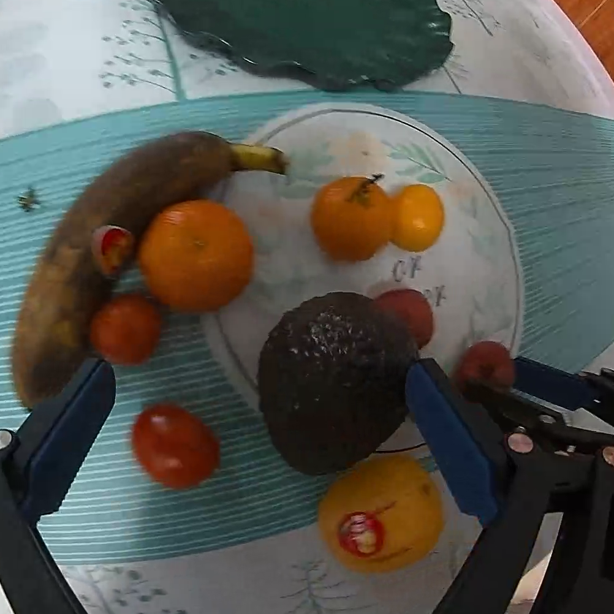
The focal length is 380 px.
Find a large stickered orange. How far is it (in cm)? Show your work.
Pixel: (195, 251)
Edge pixels: (138, 256), (252, 256)
Apparent span = 252 - 138 = 114 px
True span ≈ 4.5 cm
Depth = focal length × true span / apparent span = 380 × 4.5 / 114 = 15.0 cm
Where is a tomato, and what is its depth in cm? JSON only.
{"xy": [178, 450], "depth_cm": 12.5}
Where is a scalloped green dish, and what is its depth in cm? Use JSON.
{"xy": [304, 0], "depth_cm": 23.2}
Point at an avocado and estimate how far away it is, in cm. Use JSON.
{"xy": [334, 362], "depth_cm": 11.1}
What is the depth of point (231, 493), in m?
0.147
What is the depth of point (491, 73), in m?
0.262
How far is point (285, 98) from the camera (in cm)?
20.9
